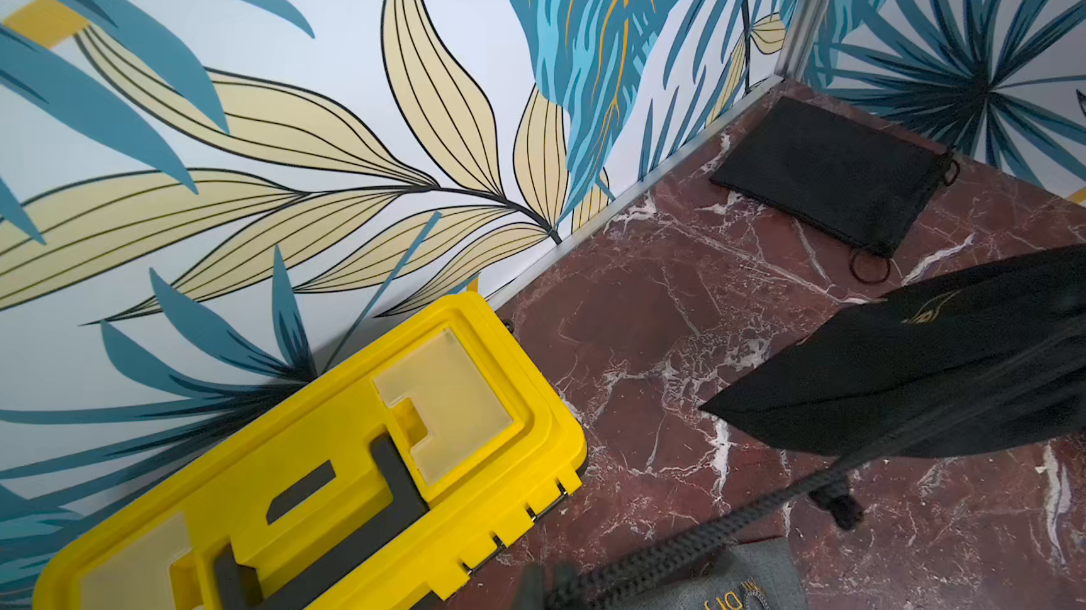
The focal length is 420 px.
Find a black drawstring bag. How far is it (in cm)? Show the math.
Position in the image: (826, 168)
Edges: (762, 120), (913, 221)
Size in the image = √((913 - 762)² + (221 - 120)²) = 182 px
Actual size ≈ 25.0 cm
Depth = focal length · actual size / size in the image = 420 · 25.0 / 182 = 57.7 cm
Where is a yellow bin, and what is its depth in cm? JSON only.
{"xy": [205, 609], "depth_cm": 25.3}
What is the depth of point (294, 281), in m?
0.385
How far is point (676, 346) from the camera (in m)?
0.501
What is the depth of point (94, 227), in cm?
27.2
